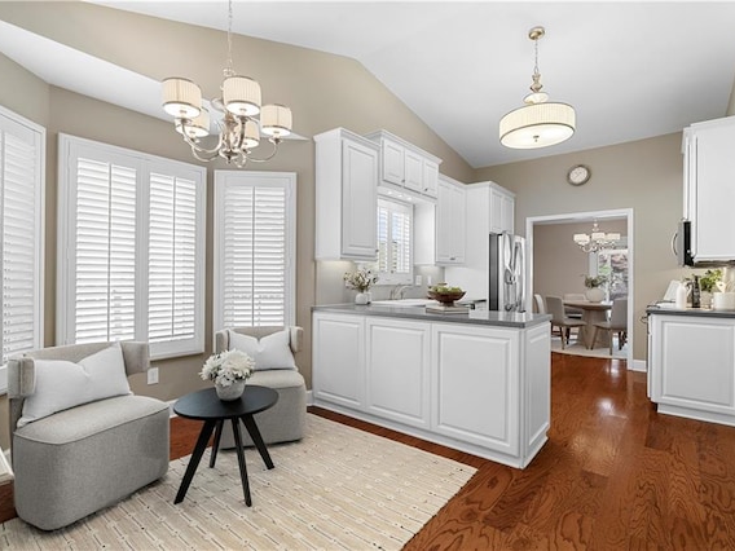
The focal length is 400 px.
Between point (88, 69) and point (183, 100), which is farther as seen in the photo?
point (88, 69)

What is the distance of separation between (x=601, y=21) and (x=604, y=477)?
360 centimetres

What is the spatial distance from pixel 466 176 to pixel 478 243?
1.33m

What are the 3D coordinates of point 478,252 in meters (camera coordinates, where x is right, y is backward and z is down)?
(1.56, -5.62, -0.32)

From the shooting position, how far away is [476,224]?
560 centimetres

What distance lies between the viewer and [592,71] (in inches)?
160

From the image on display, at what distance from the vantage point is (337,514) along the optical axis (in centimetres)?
205

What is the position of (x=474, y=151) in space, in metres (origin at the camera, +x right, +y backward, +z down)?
(1.61, -6.04, -1.86)

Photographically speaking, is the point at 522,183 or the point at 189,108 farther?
the point at 522,183

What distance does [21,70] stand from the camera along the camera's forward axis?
8.53ft

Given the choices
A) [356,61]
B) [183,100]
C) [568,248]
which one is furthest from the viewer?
[568,248]

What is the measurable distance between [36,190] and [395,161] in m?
2.95

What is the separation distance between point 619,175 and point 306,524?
18.2 ft

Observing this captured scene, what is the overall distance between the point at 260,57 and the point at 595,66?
10.6 feet

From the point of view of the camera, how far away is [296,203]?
3.77m

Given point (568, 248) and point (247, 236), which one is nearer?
point (247, 236)

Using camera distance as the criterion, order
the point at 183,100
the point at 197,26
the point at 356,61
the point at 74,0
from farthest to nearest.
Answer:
the point at 356,61 → the point at 197,26 → the point at 74,0 → the point at 183,100

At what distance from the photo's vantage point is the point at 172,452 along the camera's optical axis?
2.77m

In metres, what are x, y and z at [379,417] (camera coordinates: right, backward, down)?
(0.10, -3.24, 1.14)

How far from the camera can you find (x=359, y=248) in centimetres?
382

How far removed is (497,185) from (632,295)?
89.5 inches

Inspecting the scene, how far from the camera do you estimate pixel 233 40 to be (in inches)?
130

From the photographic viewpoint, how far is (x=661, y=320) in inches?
137
